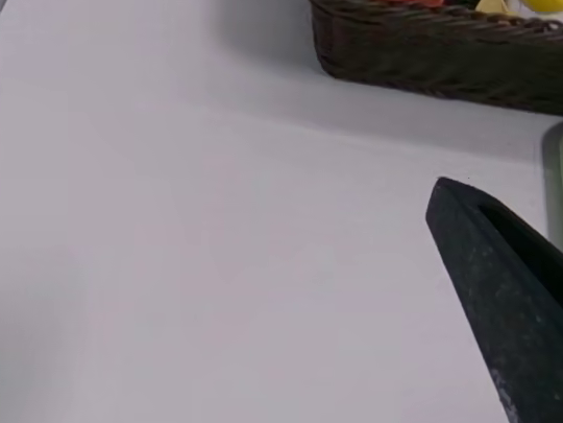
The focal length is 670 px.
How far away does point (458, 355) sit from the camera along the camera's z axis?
0.417m

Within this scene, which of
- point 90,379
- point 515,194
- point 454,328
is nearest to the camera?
point 90,379

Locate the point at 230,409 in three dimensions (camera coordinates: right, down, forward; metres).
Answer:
(-0.029, 0.110, 0.376)

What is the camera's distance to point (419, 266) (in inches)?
17.49

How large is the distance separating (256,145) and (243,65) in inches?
2.97

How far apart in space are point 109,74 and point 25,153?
9.2 centimetres

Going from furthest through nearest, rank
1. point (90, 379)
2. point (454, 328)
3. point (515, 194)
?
point (515, 194)
point (454, 328)
point (90, 379)

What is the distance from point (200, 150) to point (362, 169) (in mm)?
109

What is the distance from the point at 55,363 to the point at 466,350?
0.237 m

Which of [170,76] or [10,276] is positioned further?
[170,76]

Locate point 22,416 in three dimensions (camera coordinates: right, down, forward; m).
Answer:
(-0.142, 0.114, 0.351)

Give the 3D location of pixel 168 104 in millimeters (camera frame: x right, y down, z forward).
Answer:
(-82, -77, 483)

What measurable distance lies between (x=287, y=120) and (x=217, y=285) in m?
0.141

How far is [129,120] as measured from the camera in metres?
0.470

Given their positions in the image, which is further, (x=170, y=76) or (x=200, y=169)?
(x=170, y=76)

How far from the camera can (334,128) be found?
0.493 m

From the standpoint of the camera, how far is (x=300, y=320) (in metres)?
0.412

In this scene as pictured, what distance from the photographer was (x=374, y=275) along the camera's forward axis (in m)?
0.436

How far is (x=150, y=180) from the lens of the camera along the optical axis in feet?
1.465

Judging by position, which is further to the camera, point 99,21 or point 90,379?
point 99,21

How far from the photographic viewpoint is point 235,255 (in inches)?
16.82

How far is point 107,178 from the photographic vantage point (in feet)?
1.450

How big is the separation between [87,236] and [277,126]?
6.21 inches
